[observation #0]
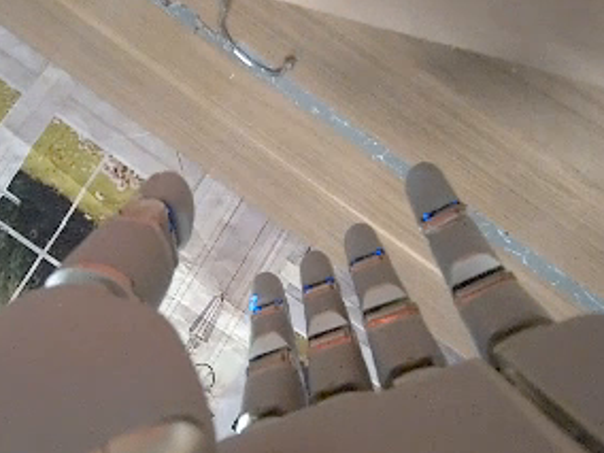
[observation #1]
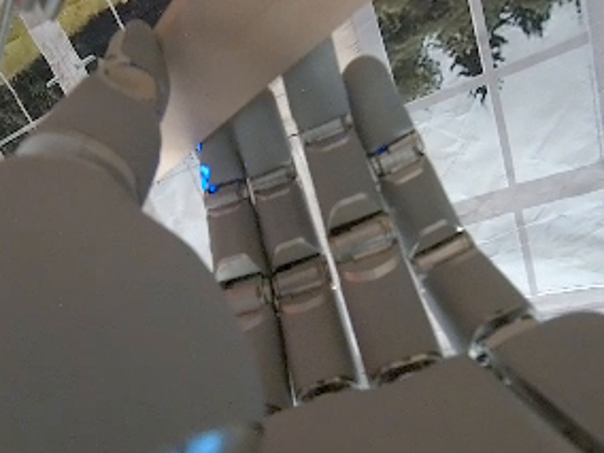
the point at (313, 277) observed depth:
128 millimetres
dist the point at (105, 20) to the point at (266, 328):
548 millimetres
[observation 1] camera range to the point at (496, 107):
534 millimetres
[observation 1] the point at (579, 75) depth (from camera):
511 millimetres
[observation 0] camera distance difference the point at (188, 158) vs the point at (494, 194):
264 millimetres
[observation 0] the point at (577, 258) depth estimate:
264 millimetres
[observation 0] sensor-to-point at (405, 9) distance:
175 millimetres
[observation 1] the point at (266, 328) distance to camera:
123 millimetres
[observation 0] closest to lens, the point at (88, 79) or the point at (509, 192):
the point at (509, 192)
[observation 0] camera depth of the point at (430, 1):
167 millimetres
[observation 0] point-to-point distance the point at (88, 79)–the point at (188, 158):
129 millimetres
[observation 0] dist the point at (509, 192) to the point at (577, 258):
51 millimetres
